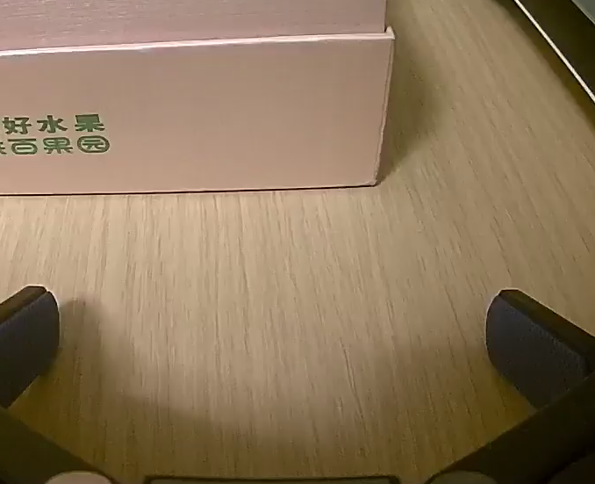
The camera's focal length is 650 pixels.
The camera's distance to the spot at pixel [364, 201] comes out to 18.9 cm.
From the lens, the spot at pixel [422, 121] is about 21.5 cm away.
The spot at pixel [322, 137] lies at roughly 17.2 cm from the camera.
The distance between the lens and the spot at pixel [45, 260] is 16.9 cm.
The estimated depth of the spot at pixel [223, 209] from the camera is 18.3 cm.
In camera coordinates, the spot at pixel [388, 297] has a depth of 16.6 cm.
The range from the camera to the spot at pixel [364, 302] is 16.4 cm.
